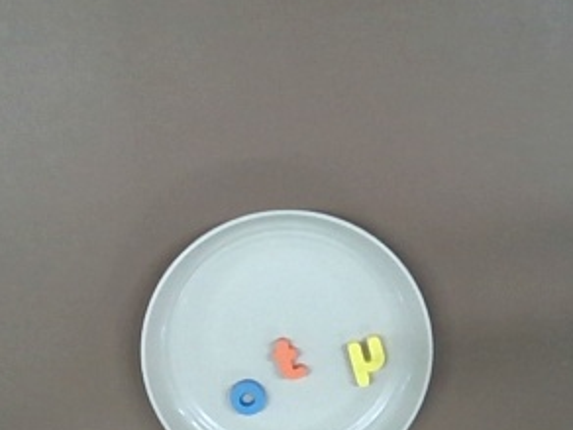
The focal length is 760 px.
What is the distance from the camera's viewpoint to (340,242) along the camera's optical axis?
1.705ft

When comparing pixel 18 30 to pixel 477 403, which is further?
pixel 477 403

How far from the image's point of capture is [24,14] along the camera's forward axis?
0.51m

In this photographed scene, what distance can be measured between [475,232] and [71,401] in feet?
1.02

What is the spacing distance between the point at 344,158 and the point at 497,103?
0.359 feet

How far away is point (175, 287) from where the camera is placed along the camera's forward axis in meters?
0.52

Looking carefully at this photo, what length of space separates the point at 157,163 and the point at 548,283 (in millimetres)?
284

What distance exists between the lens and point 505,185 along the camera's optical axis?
52.6 centimetres

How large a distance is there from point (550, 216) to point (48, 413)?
0.38 m

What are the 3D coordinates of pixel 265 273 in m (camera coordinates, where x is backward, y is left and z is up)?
(-0.527, 0.015, -0.041)

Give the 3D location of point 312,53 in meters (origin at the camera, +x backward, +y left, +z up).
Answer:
(-0.514, -0.017, 0.107)

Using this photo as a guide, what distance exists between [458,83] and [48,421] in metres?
0.38

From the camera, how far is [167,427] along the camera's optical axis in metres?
0.52

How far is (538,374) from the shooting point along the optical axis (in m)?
0.54

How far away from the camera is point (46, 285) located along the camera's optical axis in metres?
0.53

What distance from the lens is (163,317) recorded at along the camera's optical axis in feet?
1.70

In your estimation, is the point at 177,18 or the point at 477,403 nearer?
the point at 177,18

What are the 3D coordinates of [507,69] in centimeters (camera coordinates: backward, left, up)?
(-51.7, -14.8, 9.7)

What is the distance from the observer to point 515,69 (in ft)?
1.70

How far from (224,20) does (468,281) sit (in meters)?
0.24
